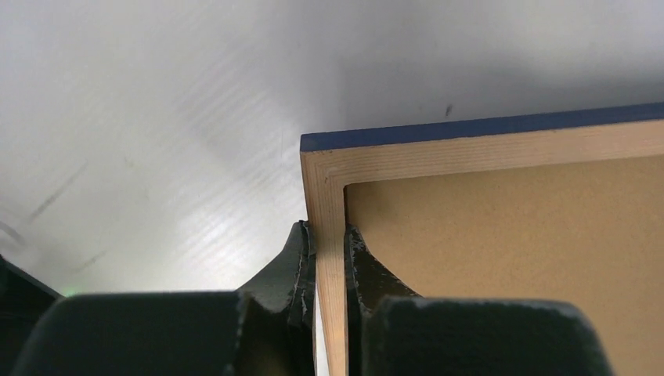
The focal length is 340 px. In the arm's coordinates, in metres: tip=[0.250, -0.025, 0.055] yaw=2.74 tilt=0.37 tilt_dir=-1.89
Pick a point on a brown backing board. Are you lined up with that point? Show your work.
Brown backing board: at (545, 231)
Going straight down, the gripper lands at: (332, 184)
Gap right in the image ≈ 0.110 m
Gap up in the image ≈ -0.012 m
Image right, in the arm's axes = (cos(yaw), sin(yaw)) = (cos(2.74), sin(2.74)) = (-0.920, 0.391)
Image up, in the arm's axes = (-sin(yaw), cos(yaw)) = (-0.391, -0.920)
Move = gap right · image right + gap up · image up = 0.110 · (-0.920, 0.391) + (-0.012) · (-0.391, -0.920) = (-0.097, 0.054) m
Goal = tip + move = (0.250, -0.025) + (-0.097, 0.054) = (0.153, 0.029) m
Length of the move = √((-0.097)² + 0.054²) = 0.111 m
Lined up (within 0.02 m)? 0.111 ≥ 0.02, so no
